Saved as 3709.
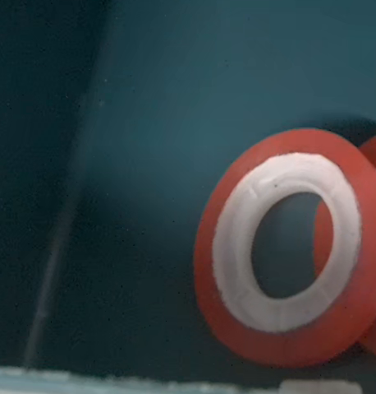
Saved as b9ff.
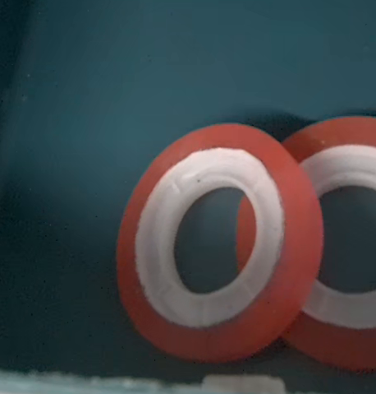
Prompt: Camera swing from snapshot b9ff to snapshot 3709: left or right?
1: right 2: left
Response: 2

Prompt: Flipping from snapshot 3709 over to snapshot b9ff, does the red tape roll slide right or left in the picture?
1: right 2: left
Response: 2

